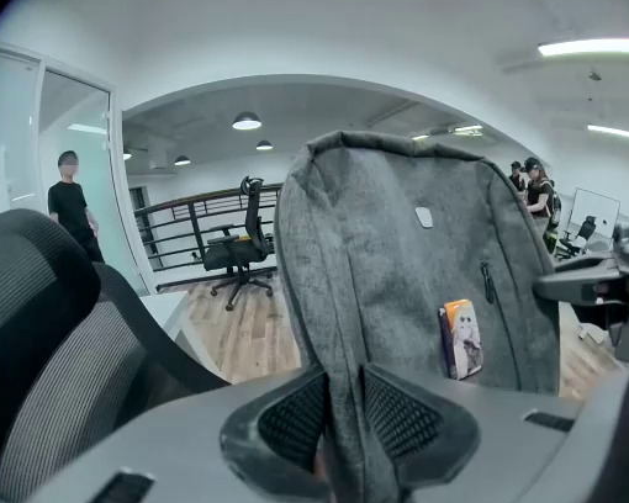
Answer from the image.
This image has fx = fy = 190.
**What distance separates the spot at pixel (265, 359) from the spot at pixel (262, 365), in m?**
Around 0.050 meters.

**Now determine: the spot at pixel (223, 292) or the spot at pixel (188, 376), which is farther from the camera?**
The spot at pixel (223, 292).

**How much distance separates the camera from the spot at pixel (262, 365), in m?**
Around 1.058 meters.

**What is the true 3D distance from the spot at pixel (188, 380) to the spot at pixel (223, 292), in m?**
Around 1.805 meters.

